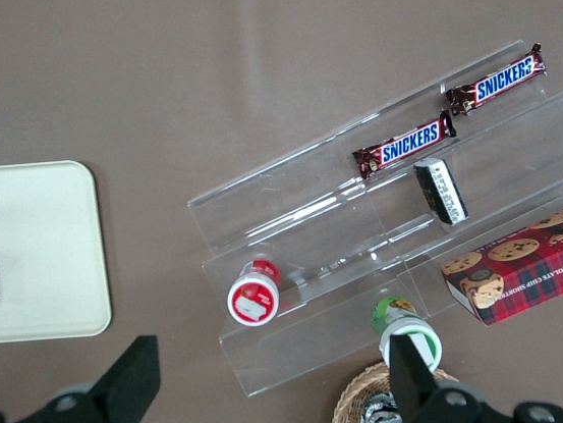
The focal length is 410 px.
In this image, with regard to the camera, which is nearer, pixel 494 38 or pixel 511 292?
pixel 511 292

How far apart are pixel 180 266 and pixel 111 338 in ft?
0.488

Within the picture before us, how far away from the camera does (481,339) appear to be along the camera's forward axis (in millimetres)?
575

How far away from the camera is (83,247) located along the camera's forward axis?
587 mm

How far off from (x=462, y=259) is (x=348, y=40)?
317mm

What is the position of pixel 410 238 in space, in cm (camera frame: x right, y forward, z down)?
(18.1, 55.9, 3.7)

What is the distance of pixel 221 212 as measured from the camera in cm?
56.7

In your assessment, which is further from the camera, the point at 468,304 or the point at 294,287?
the point at 294,287

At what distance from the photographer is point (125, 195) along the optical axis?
57.5 centimetres

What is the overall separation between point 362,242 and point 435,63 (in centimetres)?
26.1

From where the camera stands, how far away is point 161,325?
603mm

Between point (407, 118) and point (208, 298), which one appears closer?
point (407, 118)

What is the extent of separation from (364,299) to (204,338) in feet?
0.845

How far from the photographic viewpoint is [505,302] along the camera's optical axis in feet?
1.180

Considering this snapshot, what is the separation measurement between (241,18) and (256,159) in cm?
18.7

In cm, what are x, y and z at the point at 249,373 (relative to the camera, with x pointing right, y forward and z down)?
(-3.7, 48.6, 19.1)

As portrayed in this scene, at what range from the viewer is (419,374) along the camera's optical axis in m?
0.113

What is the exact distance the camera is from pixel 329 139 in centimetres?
54.6

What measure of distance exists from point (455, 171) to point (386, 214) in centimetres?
11.0

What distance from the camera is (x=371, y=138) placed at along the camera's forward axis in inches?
21.35

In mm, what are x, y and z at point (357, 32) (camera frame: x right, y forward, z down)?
(102, 530, -240)
